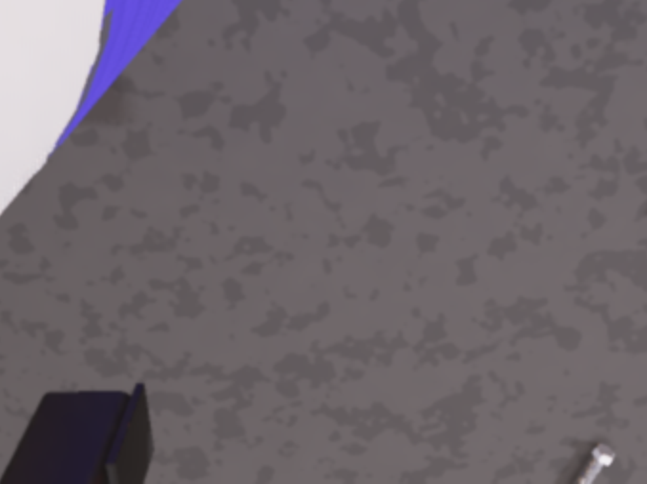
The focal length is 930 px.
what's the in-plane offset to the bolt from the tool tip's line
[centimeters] right 4.1 / down 8.5
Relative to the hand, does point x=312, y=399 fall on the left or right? left
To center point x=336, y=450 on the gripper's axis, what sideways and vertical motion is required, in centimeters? left 2.6 / down 8.5
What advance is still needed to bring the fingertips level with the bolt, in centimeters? 7.7
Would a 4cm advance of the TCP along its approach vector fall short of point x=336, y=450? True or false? True
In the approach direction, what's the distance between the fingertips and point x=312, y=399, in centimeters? 8.2
